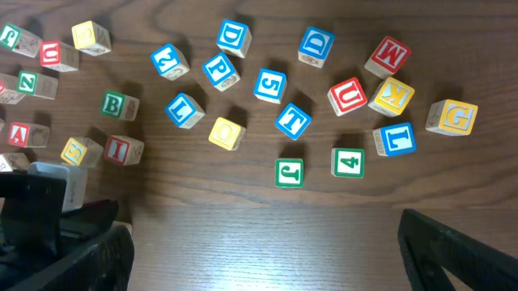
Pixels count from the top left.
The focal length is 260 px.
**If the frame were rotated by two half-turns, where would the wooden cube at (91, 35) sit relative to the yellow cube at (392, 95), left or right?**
left

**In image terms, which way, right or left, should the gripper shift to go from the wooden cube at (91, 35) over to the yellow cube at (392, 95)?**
right

